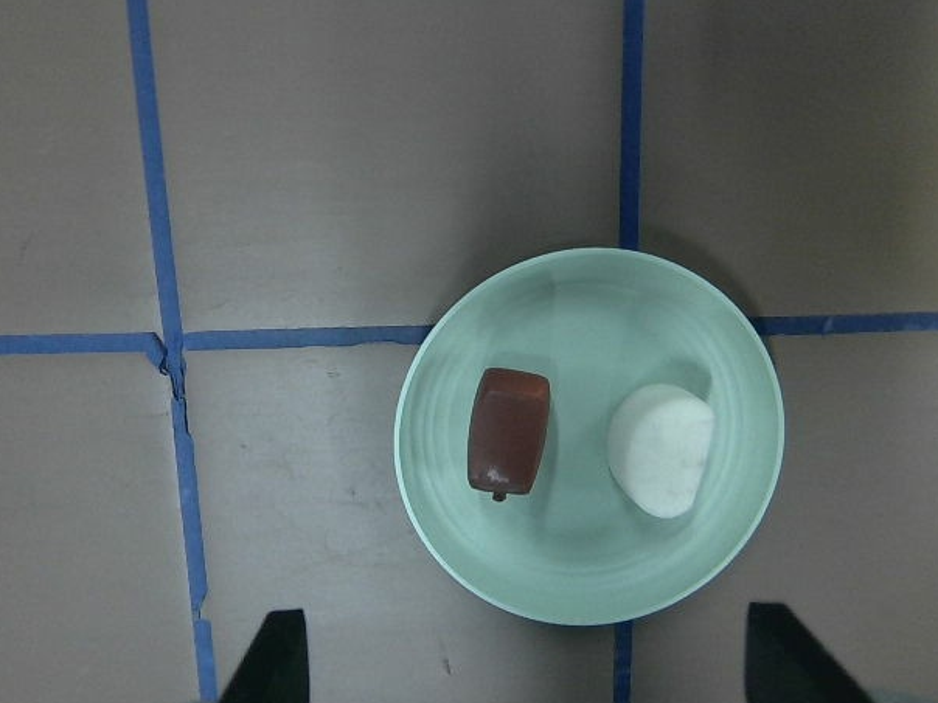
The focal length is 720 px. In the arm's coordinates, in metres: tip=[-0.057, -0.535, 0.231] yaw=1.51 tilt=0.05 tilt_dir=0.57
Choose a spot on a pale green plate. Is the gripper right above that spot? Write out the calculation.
Pale green plate: at (607, 323)
Where the gripper would land: (481, 429)
Offset right in the image ≈ 0.069 m
Offset up in the image ≈ 0.045 m
Image right, in the arm's axes = (cos(yaw), sin(yaw)) = (cos(1.51), sin(1.51)) = (0.061, 0.998)
Image up, in the arm's axes = (-sin(yaw), cos(yaw)) = (-0.998, 0.061)
Move = offset right * image right + offset up * image up = 0.069 * (0.061, 0.998) + 0.045 * (-0.998, 0.061) = (-0.041, 0.072) m
New position = tip + move = (-0.057, -0.535) + (-0.041, 0.072) = (-0.098, -0.463) m
Distance to move = sqrt((-0.041)^2 + 0.072^2) = 0.083 m
Lined up (within 0.02 m)? 0.083 >= 0.02, so no
